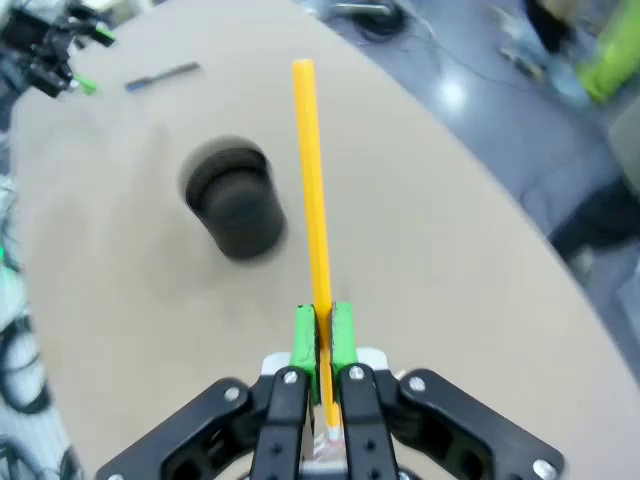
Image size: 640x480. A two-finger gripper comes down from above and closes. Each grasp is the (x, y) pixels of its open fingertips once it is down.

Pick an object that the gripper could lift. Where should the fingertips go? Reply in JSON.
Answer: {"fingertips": [[190, 216], [274, 172]]}

